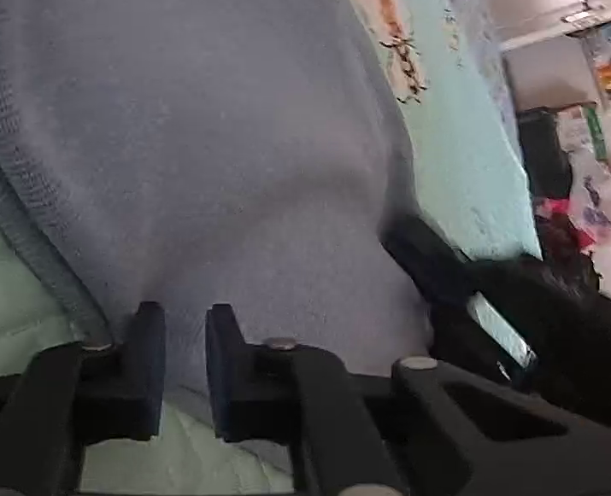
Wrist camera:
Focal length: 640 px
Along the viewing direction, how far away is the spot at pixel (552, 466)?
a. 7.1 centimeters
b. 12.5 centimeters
a
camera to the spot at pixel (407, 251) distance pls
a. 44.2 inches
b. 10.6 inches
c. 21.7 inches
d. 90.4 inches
b
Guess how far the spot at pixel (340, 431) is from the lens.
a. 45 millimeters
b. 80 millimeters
b
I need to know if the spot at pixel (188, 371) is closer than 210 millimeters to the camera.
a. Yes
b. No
a
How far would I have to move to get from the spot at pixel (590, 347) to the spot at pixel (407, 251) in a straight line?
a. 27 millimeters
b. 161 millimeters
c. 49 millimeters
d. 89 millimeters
d
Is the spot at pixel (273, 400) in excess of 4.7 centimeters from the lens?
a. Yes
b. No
a
